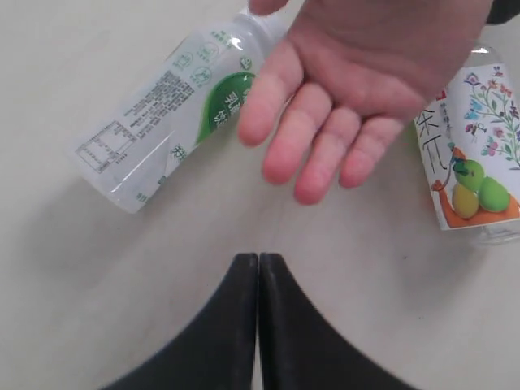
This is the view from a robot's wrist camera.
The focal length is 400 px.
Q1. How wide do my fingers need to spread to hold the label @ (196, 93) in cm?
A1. About 5.1 cm

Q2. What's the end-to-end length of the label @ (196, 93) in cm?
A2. About 13.7 cm

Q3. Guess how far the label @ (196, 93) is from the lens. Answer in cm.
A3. About 26.7 cm

